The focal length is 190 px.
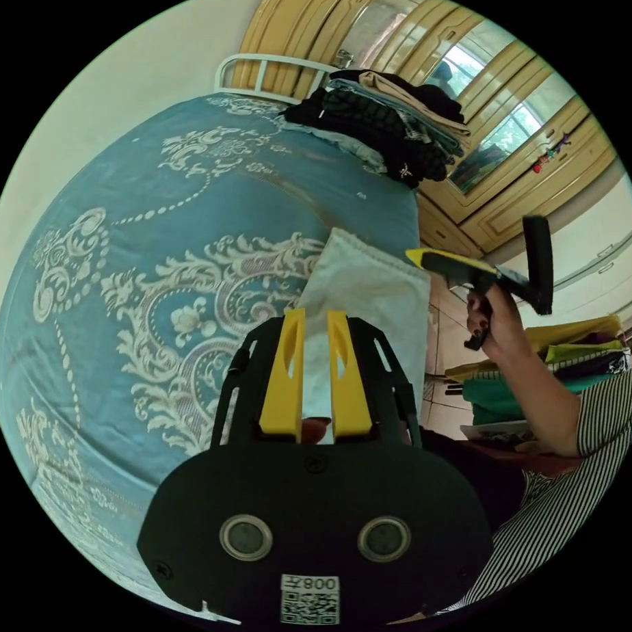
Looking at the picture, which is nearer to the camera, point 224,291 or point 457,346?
point 224,291

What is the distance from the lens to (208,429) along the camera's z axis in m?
0.212

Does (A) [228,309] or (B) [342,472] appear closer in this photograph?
(B) [342,472]

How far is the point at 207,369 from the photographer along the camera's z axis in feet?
0.779

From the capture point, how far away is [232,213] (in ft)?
1.053

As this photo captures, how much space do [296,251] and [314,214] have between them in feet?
0.375

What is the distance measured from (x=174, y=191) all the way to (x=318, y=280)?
1.232ft

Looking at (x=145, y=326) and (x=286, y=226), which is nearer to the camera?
(x=145, y=326)

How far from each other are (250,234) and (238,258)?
0.058 meters

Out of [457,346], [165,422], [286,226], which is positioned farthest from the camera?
[457,346]

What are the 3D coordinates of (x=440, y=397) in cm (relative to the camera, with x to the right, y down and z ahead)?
(94.3, 60.5, 119.4)

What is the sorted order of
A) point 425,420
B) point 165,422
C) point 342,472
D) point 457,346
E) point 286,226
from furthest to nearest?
point 457,346
point 425,420
point 286,226
point 165,422
point 342,472

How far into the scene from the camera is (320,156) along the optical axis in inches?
18.66

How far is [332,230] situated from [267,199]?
0.505 ft

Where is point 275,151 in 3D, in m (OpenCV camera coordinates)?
(-0.113, -0.468, 0.424)

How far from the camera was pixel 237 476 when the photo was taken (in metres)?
0.042

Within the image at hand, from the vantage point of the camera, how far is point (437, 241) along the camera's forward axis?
1.312m

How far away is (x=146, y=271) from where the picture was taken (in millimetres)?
241

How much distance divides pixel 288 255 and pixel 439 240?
149.8cm

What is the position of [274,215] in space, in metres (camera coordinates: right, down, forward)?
(-0.082, -0.199, 0.348)

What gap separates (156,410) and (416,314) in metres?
0.495

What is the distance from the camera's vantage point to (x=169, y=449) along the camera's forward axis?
0.182m

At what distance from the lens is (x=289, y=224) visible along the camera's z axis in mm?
352
